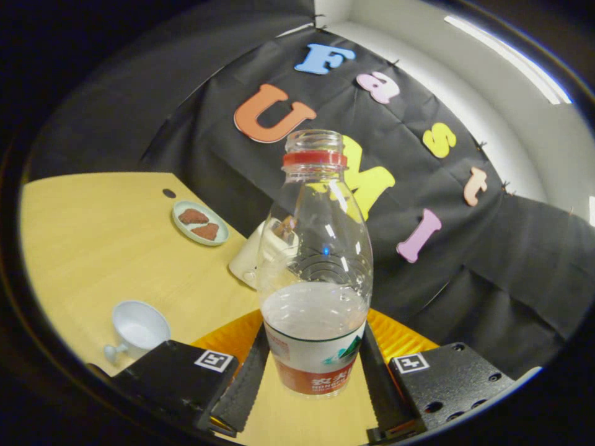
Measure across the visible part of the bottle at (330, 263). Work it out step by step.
True span ≈ 5.8 cm
Edges: (256, 263), (372, 263)
Span in the image = 372 − 256 = 116 px
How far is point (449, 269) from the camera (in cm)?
97.6
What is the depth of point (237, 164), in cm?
74.3
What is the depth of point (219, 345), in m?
0.08
